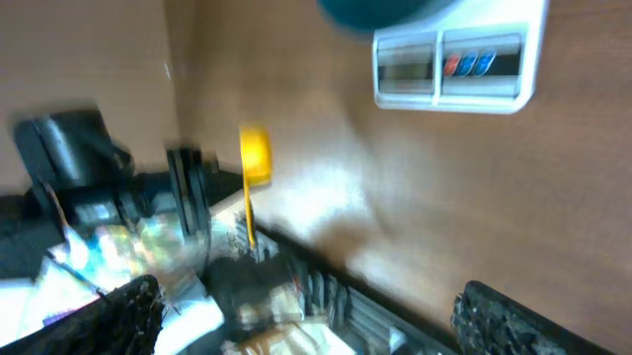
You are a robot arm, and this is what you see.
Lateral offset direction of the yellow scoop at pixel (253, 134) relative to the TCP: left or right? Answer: left
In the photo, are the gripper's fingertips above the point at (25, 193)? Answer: no
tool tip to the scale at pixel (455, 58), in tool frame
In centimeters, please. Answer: right by 12.6 centimetres, up by 4.9 centimetres, forward by 23.3 centimetres
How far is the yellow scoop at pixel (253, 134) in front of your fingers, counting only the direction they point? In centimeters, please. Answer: 26.0 centimetres
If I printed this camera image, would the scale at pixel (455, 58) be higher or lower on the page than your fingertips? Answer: higher
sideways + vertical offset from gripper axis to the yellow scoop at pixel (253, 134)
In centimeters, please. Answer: left by 6.6 centimetres, down by 3.0 centimetres
